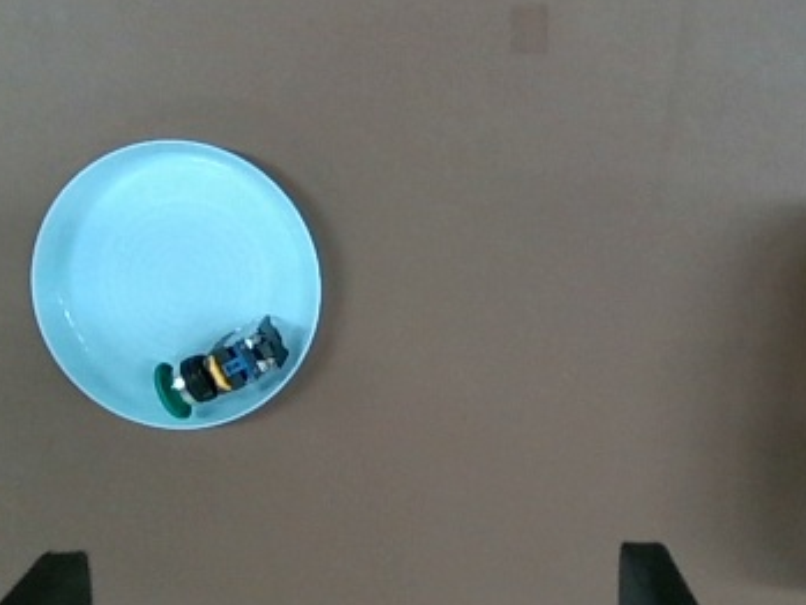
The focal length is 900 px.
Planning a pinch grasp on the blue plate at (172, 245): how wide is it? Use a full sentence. Width-wise, the blue plate at (172, 245) comes in at 183 mm.
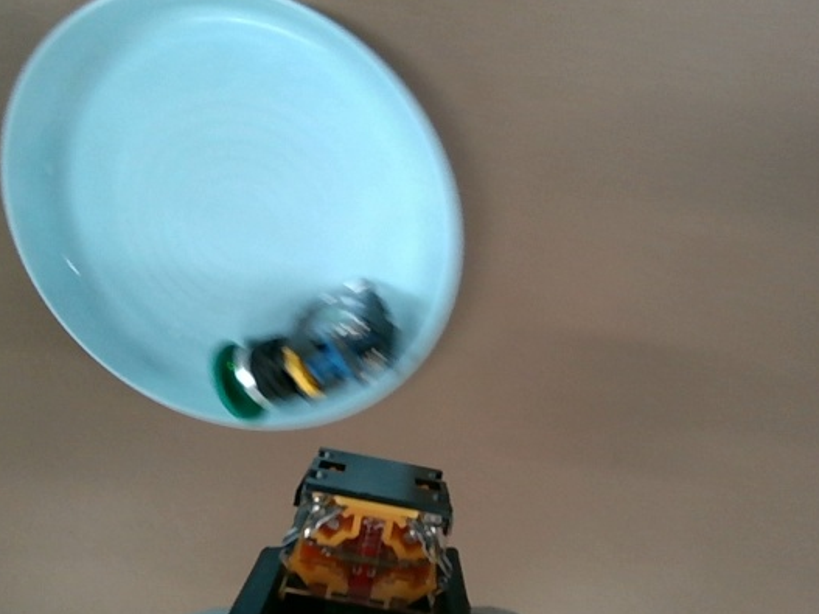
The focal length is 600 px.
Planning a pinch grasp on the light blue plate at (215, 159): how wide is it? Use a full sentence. Width-wise, the light blue plate at (215, 159) comes in at 185 mm.
